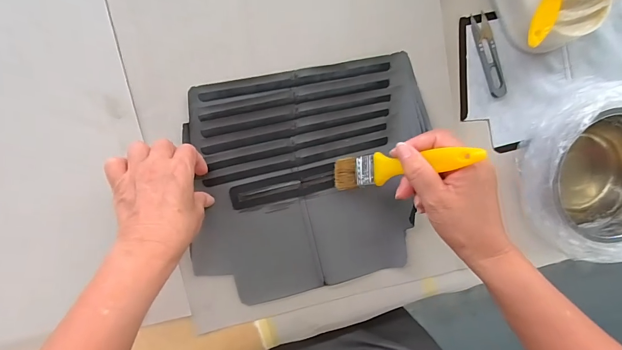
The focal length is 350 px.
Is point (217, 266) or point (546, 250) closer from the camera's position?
point (217, 266)

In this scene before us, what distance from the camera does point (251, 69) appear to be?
0.405 meters

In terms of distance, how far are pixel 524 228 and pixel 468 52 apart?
0.782 feet

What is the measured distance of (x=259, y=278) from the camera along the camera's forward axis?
0.433m

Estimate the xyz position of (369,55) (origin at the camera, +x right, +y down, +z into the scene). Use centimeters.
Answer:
(7.0, -14.2, 41.3)

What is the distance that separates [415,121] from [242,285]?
291 mm

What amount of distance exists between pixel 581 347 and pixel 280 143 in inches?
13.16

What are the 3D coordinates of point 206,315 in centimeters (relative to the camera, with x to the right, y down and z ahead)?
(-12.8, 17.1, 42.4)

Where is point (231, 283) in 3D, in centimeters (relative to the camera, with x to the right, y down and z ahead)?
(-9.8, 13.4, 42.9)

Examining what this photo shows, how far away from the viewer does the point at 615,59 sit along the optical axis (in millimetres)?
439

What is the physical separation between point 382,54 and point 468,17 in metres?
0.113

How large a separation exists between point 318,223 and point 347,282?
3.63 inches

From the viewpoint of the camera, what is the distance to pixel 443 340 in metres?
1.266

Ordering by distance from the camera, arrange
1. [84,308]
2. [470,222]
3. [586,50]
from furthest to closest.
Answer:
[586,50] > [470,222] > [84,308]

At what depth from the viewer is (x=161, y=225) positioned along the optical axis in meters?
0.297

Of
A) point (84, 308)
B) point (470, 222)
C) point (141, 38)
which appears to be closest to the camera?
point (84, 308)

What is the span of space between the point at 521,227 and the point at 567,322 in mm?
196

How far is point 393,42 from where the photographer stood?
16.20 inches

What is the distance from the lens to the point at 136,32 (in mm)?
385

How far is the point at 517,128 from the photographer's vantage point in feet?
1.451

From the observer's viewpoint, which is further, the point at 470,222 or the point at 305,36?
the point at 305,36

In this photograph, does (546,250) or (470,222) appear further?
(546,250)

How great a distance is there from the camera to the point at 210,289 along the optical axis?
0.423 meters
